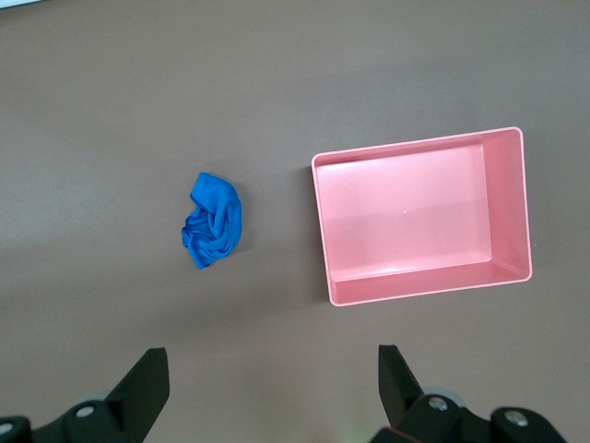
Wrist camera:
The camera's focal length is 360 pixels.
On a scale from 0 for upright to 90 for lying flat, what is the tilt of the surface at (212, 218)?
50°

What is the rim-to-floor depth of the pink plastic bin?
87 millimeters

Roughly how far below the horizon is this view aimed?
83°

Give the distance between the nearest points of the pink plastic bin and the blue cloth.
133 millimeters

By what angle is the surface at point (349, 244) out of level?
2°

